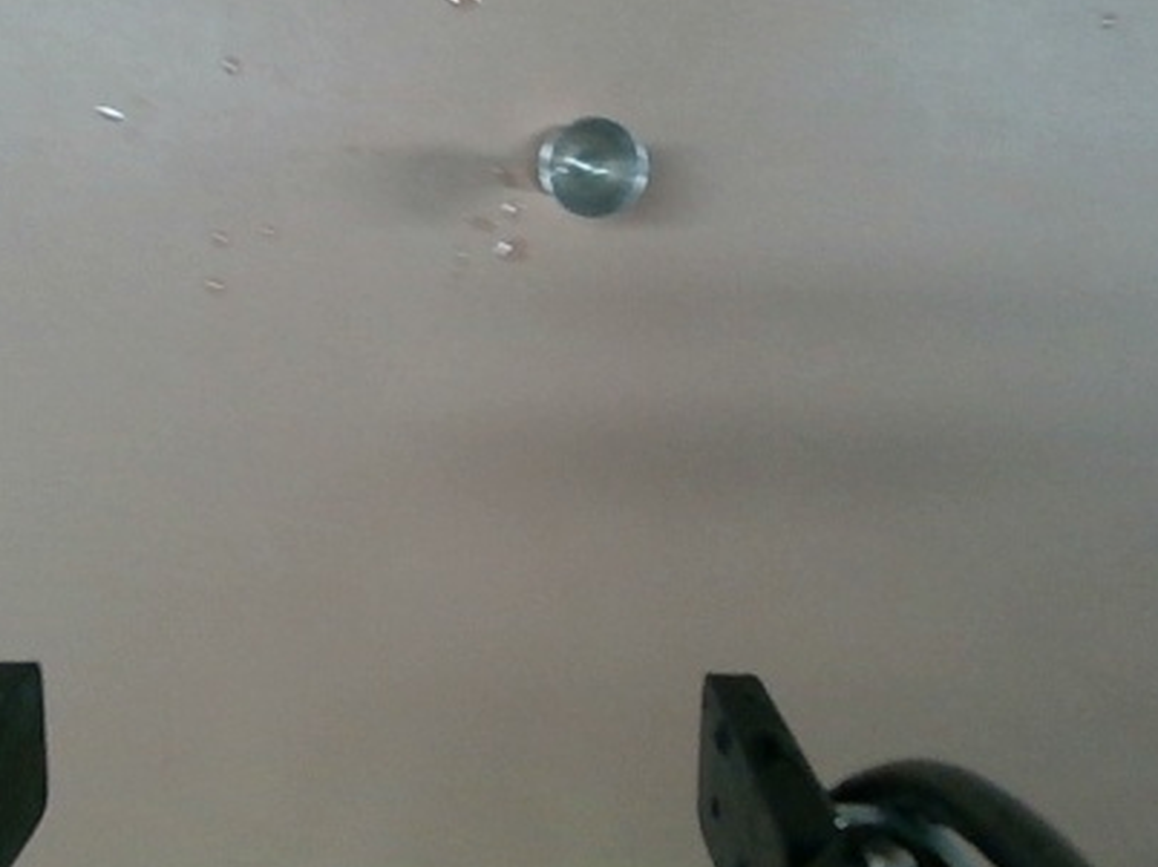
the measuring cup measured width (cm) = 6.6
the measuring cup depth estimate (cm) = 63.6
